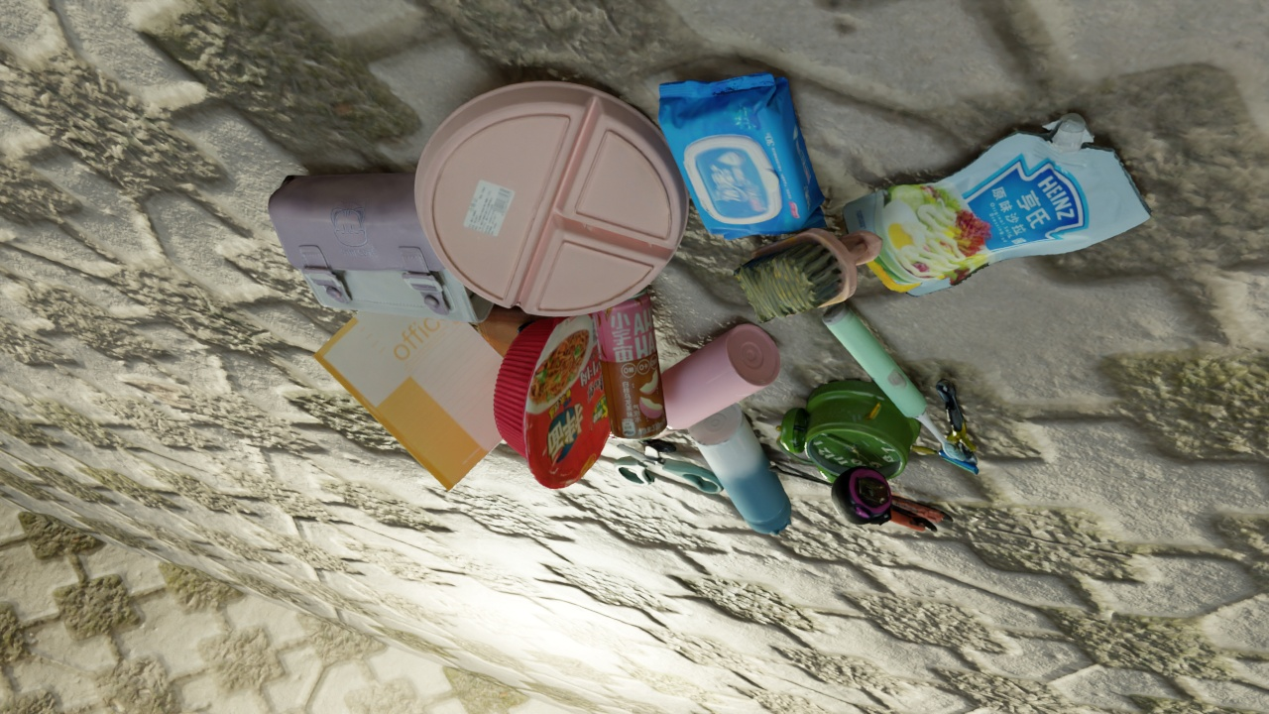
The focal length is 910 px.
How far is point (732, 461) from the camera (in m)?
1.026
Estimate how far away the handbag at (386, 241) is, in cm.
88.2
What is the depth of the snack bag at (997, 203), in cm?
66.2
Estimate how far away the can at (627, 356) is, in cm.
88.5
